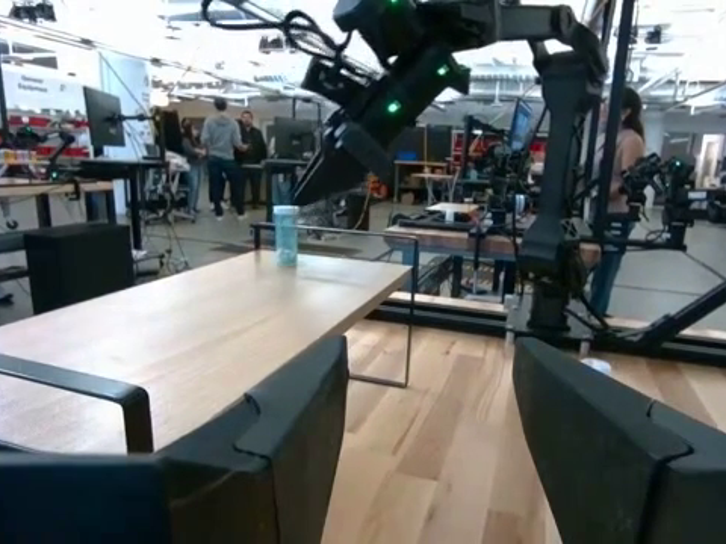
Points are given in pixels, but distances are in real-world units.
Question: If I drew a straight line from the point at 203,52 to the point at 590,55, how long would it be?
Answer: The distance is about 185.1 in.

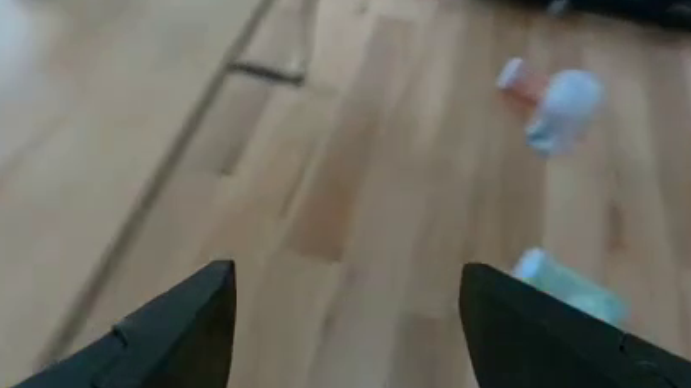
Question: If I drew a straight line from the point at 620,22 to the point at 581,319, how long would it be?
Answer: The distance is about 22.5 in.

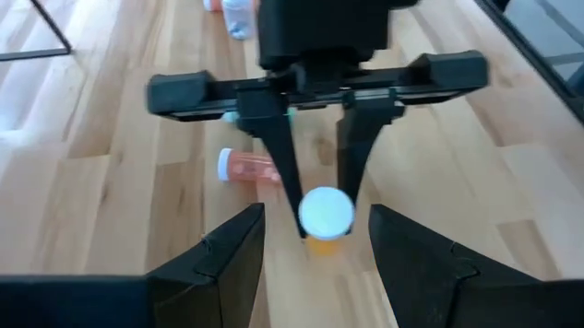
Question: If I drew a straight line from the point at 315,223 to the point at 429,19, how long would it be?
Answer: The distance is about 13.9 in.

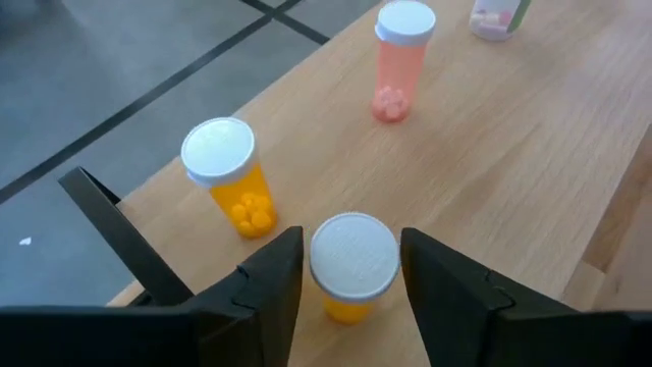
Question: If I drew a straight line from the point at 180,294 to the point at 193,210, how long would it be?
Answer: The distance is about 2.4 in.

